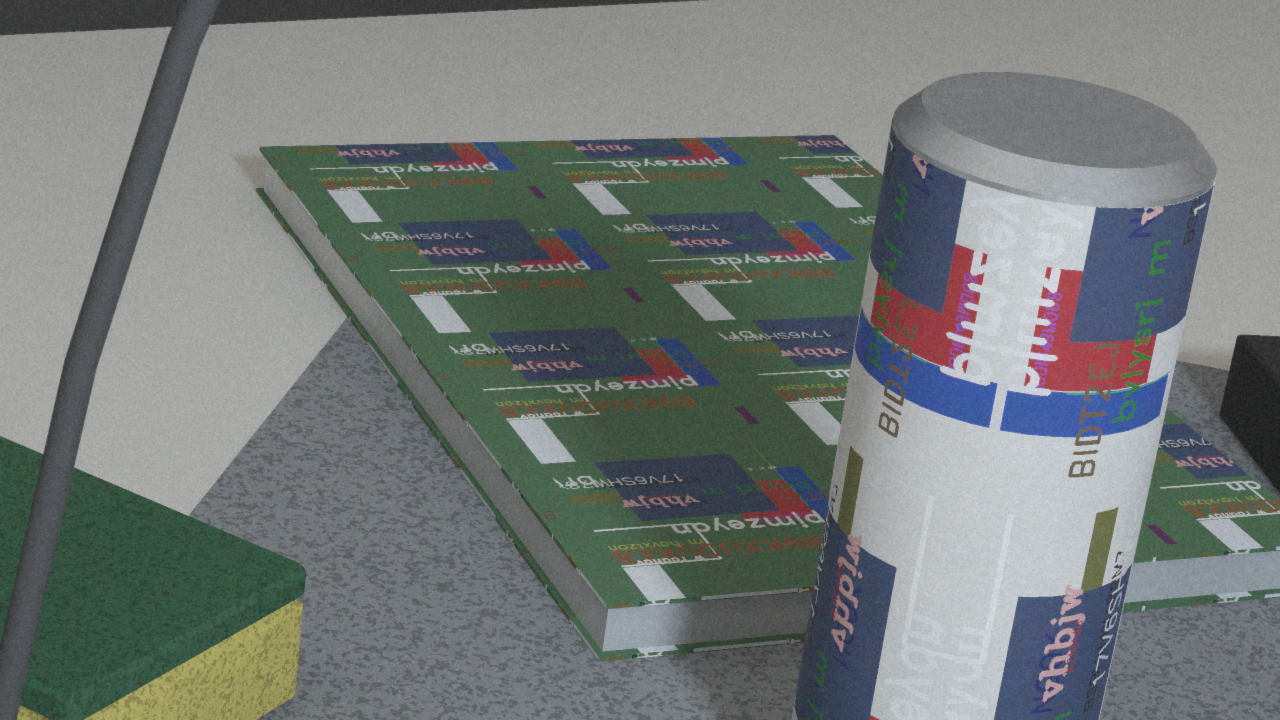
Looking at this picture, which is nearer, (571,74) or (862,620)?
(862,620)

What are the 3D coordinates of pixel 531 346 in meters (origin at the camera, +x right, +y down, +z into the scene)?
(-0.025, -0.003, 0.674)

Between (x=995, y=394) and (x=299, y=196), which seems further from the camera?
(x=299, y=196)

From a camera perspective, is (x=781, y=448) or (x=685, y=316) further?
(x=685, y=316)

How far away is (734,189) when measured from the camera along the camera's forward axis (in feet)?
2.575

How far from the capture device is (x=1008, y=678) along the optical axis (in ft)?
1.616

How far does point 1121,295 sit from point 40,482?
22.2cm

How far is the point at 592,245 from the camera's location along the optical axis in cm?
73.5

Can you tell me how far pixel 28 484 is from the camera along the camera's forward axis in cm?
54.8

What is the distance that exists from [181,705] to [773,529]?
0.473ft

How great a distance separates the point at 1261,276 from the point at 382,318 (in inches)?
10.27

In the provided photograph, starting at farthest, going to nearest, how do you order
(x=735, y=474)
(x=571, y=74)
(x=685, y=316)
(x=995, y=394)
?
1. (x=571, y=74)
2. (x=685, y=316)
3. (x=735, y=474)
4. (x=995, y=394)

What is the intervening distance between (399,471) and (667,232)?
0.459 ft

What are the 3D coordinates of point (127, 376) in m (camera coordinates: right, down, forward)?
(-0.115, 0.004, 0.663)

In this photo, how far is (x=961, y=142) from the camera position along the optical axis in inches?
18.35

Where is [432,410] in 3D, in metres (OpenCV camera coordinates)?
(-0.046, 0.011, 0.659)

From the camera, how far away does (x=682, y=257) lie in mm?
736

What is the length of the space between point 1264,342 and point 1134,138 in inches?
9.48

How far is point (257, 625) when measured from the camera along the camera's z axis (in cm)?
52.5

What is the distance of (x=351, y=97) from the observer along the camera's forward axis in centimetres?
85.2

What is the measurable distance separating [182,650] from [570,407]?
160 mm

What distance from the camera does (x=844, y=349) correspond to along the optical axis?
2.280 feet

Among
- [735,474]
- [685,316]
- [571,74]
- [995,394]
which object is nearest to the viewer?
[995,394]
